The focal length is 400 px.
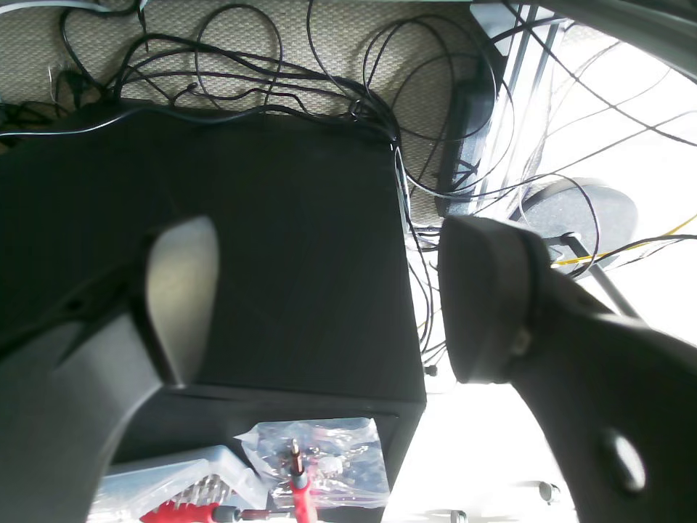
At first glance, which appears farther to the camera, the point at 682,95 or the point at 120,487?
the point at 682,95

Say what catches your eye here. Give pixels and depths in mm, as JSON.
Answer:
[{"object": "black box", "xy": [271, 240], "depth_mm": 353}]

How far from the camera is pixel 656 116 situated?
56.9 centimetres

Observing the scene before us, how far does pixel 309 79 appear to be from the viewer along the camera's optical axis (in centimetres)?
54.6

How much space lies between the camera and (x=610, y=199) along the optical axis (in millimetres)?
645

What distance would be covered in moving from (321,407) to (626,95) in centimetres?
59.9

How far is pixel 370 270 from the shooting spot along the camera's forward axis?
335 millimetres

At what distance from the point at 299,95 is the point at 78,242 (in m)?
0.35

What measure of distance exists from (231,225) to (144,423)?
0.18m

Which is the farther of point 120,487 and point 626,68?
point 626,68

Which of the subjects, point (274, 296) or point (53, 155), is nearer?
point (274, 296)

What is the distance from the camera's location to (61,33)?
0.52m

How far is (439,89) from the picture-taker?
1.782ft

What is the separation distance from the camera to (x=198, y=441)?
28.1 cm

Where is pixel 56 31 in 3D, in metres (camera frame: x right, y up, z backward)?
(-0.398, 0.313, -0.523)

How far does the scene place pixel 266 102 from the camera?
56.1 cm

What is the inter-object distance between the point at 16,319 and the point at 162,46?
0.42 meters

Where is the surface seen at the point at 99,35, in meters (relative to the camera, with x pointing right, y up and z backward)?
(-0.339, 0.308, -0.526)
